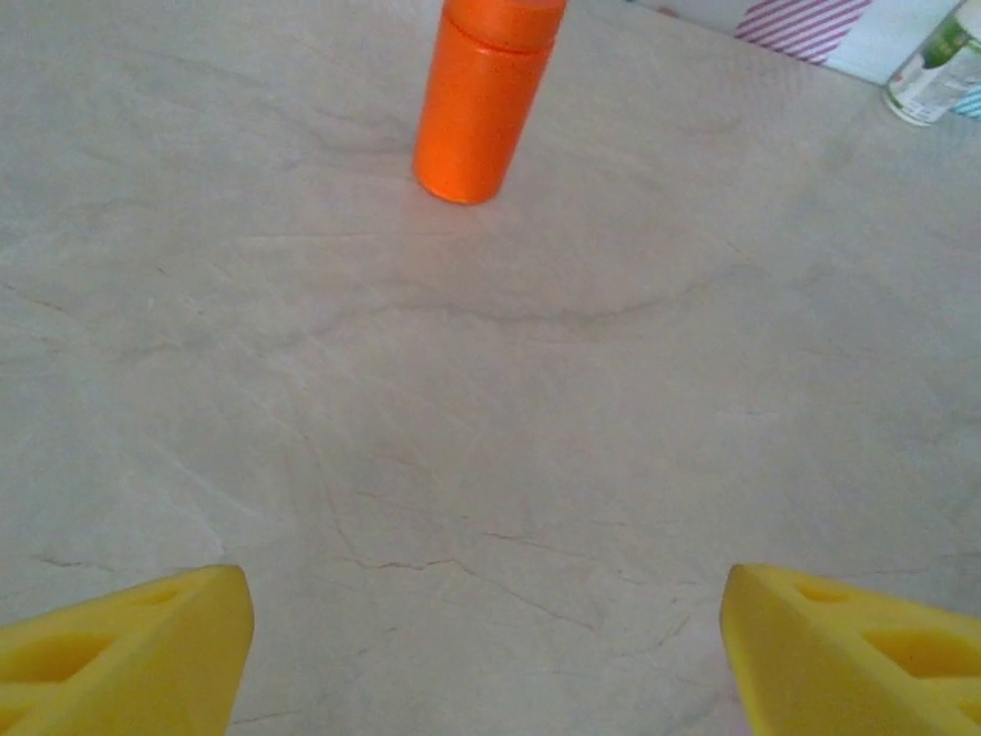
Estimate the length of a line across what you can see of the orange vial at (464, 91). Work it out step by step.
True size: about 5.1 cm
Endpoints: (426, 83), (531, 106)
Size in pixels = sqrt((531 - 426)^2 + (106 - 83)^2) = 107 px
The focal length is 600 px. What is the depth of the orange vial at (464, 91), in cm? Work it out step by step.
Depth = focal length * true size / size in pixels = 600 * 5.1 / 107 = 28.6 cm
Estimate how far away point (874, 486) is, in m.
0.298
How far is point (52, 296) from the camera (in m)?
0.242
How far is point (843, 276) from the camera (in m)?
0.378
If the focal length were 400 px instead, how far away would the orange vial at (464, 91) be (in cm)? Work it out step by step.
Depth = focal length * true size / size in pixels = 400 * 5.1 / 107 = 19.1 cm
